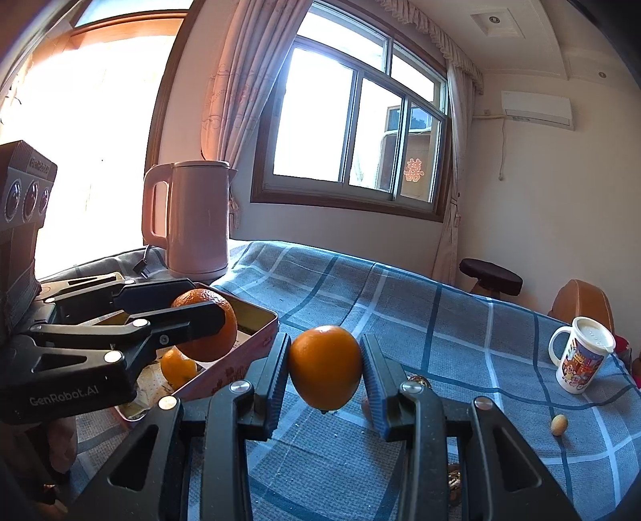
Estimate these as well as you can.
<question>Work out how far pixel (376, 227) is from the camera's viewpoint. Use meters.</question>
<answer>Roughly 1.73 m</answer>
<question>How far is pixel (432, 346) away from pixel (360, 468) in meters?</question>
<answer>Roughly 0.22 m</answer>
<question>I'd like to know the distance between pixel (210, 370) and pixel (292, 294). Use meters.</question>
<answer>Roughly 0.26 m</answer>
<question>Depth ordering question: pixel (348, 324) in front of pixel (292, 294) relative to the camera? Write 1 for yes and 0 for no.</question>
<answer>1</answer>
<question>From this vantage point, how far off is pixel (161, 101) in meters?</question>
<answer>Roughly 0.72 m</answer>
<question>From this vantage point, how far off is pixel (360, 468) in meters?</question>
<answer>Roughly 0.15 m</answer>
